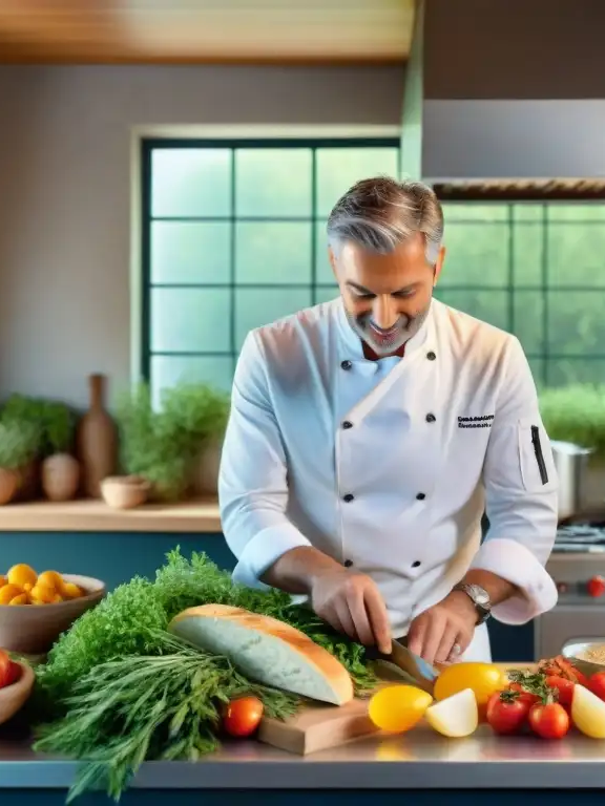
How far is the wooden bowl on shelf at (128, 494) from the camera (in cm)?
435.9
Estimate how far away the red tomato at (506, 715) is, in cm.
176.6
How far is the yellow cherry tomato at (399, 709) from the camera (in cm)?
174.0
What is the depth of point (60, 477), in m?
4.578
